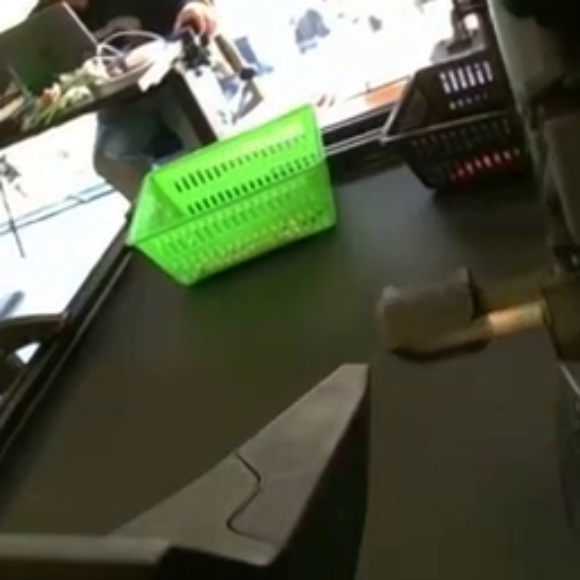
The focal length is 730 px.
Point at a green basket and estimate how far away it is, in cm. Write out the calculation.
Pixel: (208, 211)
Edges: (129, 242), (324, 164)
Apparent span = √((324 − 129)² + (242 − 164)²) = 210 px
Physical span ≈ 14.8 cm
Distance = focal length × physical span / apparent span = 730 × 14.8 / 210 = 51.4 cm
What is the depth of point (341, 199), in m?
0.564
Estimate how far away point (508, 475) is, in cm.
29.2
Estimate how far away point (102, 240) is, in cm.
306.6
